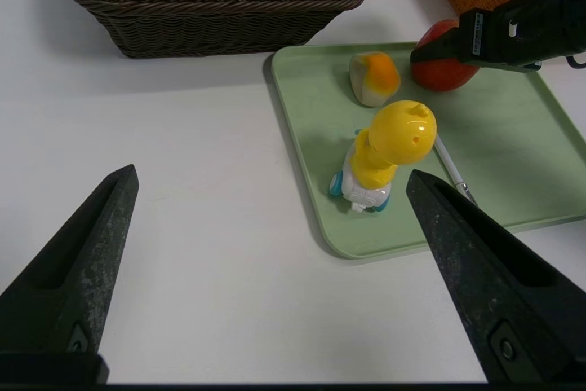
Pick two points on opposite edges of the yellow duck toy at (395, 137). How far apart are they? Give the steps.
Actual size ≈ 11.0 cm
Edges: (347, 199), (423, 103)
Apparent size = √((423 - 347)² + (199 - 103)²) = 122 px
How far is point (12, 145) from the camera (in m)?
0.349
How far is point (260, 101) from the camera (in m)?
0.416
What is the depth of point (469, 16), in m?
0.352
